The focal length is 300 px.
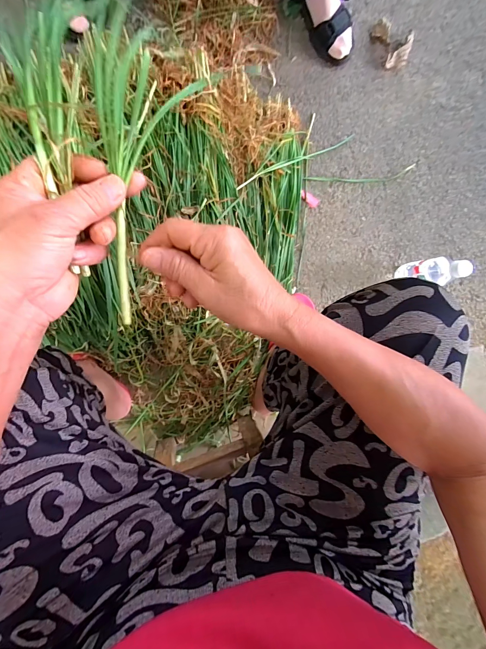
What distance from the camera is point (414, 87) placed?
0.654 meters

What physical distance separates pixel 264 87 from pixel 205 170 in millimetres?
256

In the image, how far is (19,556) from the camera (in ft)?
0.773

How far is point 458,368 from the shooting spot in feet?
0.959

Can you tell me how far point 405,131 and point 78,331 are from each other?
0.796 metres

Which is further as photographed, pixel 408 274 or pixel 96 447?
pixel 408 274

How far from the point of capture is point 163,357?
0.619 m

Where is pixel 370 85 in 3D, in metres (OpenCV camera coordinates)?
(0.276, -0.519, 0.647)

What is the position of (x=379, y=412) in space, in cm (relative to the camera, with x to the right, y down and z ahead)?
(11.3, 7.3, 25.2)

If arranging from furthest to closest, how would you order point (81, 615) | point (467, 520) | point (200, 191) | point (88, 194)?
point (200, 191) > point (81, 615) > point (467, 520) > point (88, 194)

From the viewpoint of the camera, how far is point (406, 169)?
66.2 centimetres

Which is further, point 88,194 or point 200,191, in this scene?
point 200,191

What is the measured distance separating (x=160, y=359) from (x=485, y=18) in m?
1.016

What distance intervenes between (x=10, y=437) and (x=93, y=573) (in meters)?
0.140

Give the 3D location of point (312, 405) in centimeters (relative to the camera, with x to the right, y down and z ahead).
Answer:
(7.6, 8.8, 33.2)

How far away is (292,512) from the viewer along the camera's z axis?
1.037 ft

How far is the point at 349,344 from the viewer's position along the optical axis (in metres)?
0.235

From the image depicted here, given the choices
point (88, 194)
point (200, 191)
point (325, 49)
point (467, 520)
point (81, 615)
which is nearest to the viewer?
point (88, 194)

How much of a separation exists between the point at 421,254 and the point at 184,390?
602 mm

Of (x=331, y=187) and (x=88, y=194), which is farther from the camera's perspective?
(x=331, y=187)

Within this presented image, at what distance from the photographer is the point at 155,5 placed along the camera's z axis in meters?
0.573

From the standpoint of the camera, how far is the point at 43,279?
18.2cm

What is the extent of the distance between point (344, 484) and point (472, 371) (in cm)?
56.7
